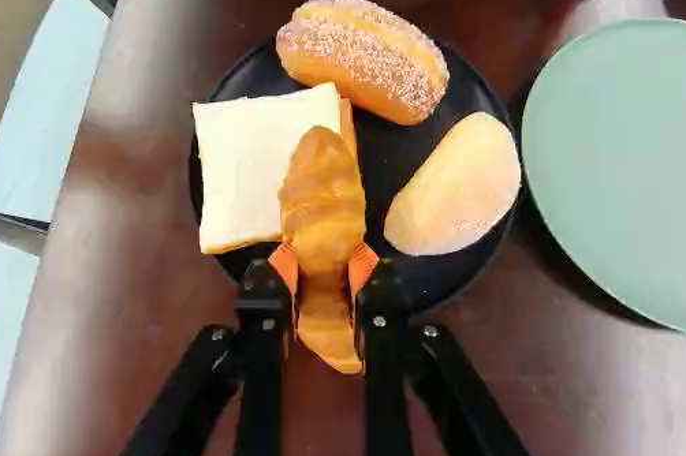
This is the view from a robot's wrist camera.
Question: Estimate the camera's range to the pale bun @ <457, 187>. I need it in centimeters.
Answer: 20.6cm

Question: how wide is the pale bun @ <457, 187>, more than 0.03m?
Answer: yes

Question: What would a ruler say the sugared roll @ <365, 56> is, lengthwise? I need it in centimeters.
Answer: 12.7cm

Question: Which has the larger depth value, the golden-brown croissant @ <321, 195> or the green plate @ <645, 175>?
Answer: the green plate

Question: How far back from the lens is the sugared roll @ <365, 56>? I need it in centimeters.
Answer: 22.7cm

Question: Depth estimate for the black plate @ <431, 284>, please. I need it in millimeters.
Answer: 234mm

